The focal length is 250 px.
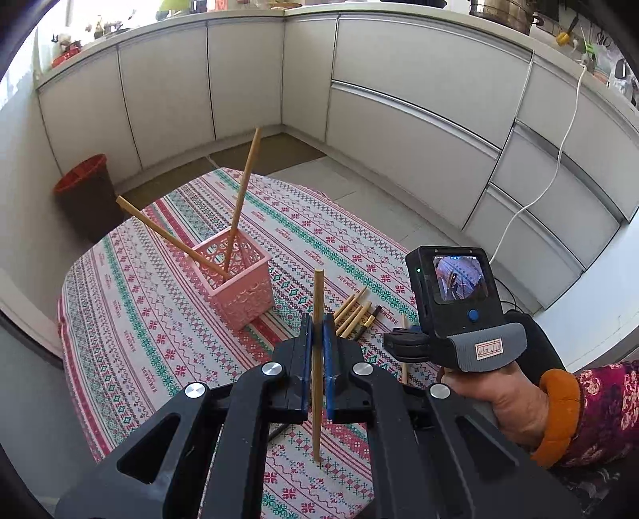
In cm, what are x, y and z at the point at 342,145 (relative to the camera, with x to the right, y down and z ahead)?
(10.2, -51.8, 101.5)

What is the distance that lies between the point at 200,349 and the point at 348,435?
0.21 metres

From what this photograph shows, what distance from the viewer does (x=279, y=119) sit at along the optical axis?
1242 mm

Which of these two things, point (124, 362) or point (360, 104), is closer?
point (124, 362)

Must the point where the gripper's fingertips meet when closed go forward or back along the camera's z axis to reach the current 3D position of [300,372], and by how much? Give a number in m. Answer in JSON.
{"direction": "back", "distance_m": 0.053}

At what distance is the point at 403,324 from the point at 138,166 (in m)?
1.24

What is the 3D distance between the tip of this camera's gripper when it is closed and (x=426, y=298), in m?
0.10

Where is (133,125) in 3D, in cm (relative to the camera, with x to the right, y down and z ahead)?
(-81.5, -59.3, 71.7)

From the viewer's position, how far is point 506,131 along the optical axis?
0.46 metres

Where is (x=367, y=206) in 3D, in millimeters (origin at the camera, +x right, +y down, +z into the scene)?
(184, -211, 929)

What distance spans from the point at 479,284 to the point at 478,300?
0.02m

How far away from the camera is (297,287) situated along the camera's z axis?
0.36 metres

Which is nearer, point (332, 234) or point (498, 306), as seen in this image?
point (498, 306)

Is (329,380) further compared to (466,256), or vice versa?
(466,256)

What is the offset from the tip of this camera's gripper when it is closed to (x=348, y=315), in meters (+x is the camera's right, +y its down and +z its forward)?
(0.040, 0.041, 0.204)

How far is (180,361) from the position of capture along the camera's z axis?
0.871 ft

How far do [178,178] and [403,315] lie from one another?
1.13m

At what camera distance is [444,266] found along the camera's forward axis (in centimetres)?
19.4

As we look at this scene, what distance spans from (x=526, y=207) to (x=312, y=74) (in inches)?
39.98

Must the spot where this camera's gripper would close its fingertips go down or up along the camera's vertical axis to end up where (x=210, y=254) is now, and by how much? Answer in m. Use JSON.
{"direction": "up", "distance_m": 0.042}

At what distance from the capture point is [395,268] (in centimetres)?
39.3

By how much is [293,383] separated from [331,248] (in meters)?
0.35

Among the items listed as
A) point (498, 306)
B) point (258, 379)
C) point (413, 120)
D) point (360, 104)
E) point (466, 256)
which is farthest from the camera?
point (360, 104)

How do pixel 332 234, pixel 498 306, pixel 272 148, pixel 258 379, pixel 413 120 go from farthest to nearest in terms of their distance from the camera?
pixel 272 148, pixel 413 120, pixel 332 234, pixel 498 306, pixel 258 379

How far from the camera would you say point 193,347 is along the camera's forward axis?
0.923 feet

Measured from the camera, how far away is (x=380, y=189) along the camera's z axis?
101.5 centimetres

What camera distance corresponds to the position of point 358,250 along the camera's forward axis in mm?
413
